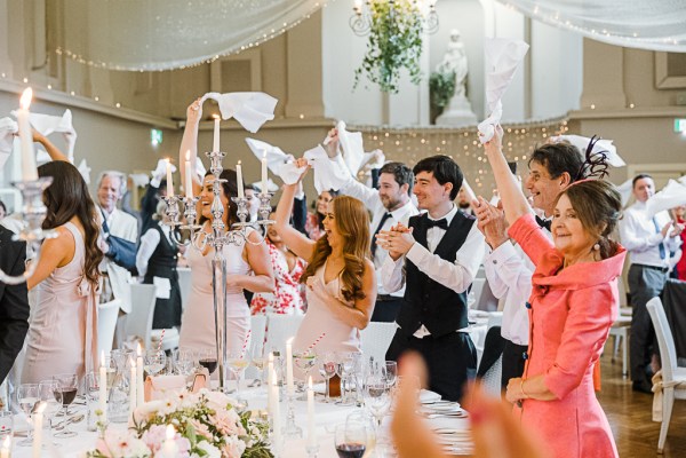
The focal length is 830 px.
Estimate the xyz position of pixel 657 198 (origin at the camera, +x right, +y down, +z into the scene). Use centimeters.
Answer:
(231, -22, 611)

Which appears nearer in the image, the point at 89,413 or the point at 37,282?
the point at 89,413

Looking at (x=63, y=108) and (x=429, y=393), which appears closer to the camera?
(x=429, y=393)

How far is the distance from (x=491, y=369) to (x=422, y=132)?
8.63m

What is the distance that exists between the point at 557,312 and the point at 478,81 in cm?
1047

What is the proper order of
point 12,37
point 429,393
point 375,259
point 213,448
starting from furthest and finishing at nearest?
point 12,37 > point 375,259 > point 429,393 > point 213,448

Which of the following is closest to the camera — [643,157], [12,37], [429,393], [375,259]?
[429,393]

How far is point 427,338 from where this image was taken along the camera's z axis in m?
3.52

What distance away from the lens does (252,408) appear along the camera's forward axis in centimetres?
271

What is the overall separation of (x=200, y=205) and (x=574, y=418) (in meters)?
2.25

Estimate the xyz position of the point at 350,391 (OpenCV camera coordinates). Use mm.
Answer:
(25, 541, 2787)

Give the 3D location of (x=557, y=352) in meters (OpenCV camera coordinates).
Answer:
(0.59, 0.34, 2.28)

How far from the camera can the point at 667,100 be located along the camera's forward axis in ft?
35.0

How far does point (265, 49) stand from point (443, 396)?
30.3 ft

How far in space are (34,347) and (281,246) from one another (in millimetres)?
2599

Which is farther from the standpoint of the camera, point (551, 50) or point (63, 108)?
point (551, 50)

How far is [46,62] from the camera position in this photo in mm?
8594

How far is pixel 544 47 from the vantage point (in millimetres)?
11844

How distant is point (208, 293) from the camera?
154 inches

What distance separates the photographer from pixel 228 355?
3.49 metres

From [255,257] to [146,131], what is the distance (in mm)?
7938

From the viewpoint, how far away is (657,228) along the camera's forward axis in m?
6.96

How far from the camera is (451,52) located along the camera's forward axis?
11938mm
